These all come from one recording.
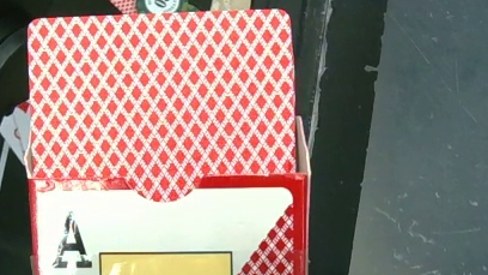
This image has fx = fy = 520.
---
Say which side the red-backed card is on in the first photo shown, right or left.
left
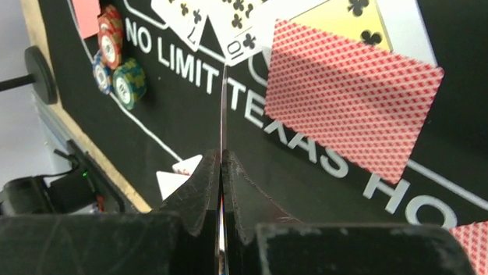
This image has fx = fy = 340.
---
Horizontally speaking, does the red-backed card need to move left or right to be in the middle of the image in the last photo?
left
